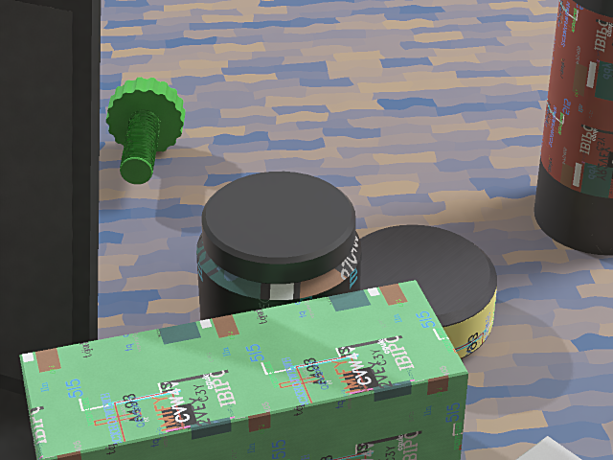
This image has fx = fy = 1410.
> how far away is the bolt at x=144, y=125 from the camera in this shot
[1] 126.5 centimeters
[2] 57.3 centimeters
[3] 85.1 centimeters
[3]
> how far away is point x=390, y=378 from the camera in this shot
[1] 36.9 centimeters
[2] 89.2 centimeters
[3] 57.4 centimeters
[3]
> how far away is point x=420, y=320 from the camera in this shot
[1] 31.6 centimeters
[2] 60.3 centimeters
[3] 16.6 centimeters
[2]
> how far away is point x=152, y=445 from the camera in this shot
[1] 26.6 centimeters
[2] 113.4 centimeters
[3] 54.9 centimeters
[3]
